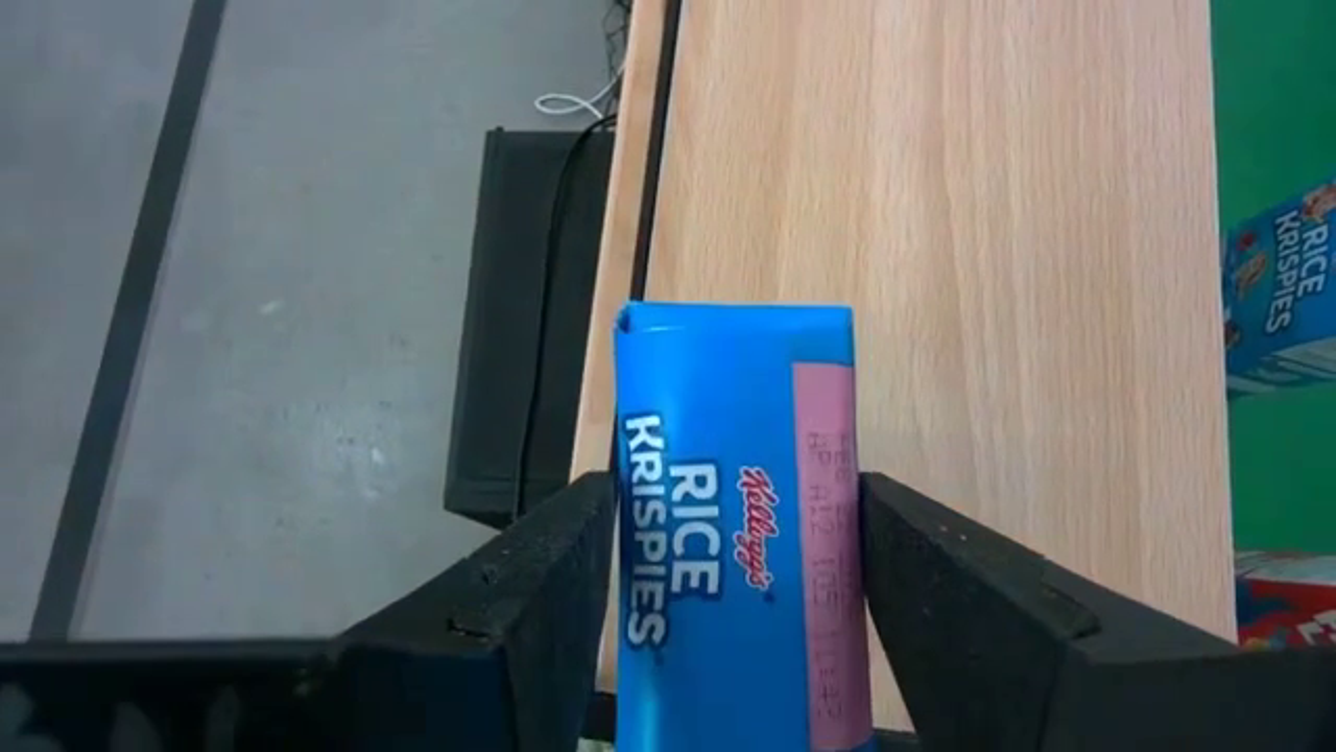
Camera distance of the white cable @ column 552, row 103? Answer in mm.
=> 1346
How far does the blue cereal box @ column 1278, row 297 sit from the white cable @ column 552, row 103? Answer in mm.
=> 1280
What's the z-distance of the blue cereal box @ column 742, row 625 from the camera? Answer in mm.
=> 94
